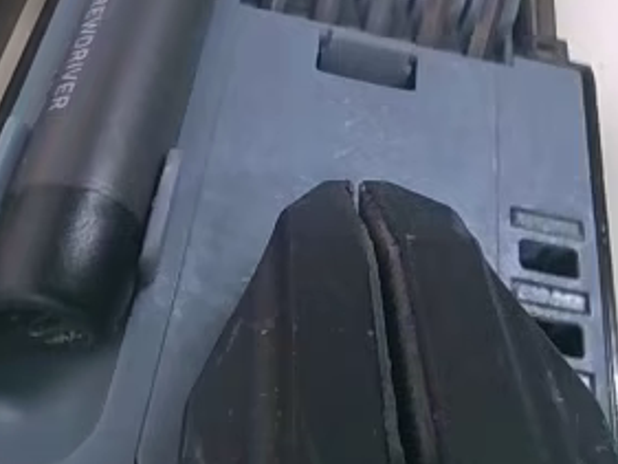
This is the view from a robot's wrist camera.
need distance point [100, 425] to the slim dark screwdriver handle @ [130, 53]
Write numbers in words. Four centimetres
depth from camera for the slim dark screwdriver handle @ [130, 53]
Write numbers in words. Eleven centimetres
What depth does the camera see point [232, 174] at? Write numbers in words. Eleven centimetres
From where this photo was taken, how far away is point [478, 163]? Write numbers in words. Twelve centimetres
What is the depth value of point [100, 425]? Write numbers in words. Nine centimetres
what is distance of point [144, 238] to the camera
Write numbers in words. Ten centimetres
